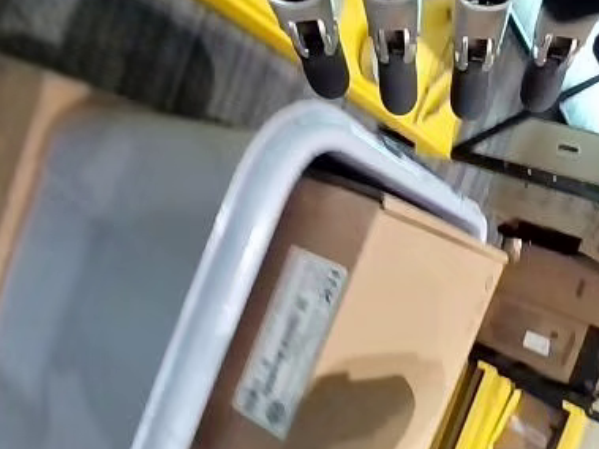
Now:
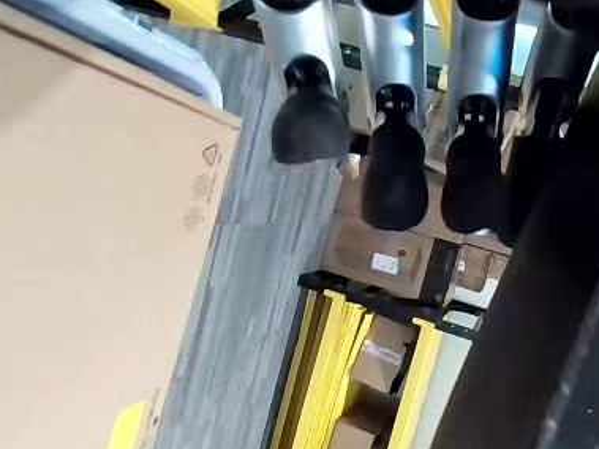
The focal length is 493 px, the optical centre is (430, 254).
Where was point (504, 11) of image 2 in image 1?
on the gripper
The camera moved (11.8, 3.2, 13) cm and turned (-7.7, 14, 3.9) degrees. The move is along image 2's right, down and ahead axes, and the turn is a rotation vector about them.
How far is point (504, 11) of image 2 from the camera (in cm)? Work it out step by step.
Same point in image 1: it moves with the camera, so can't triangulate
Estimated depth ≈ 11.0 cm
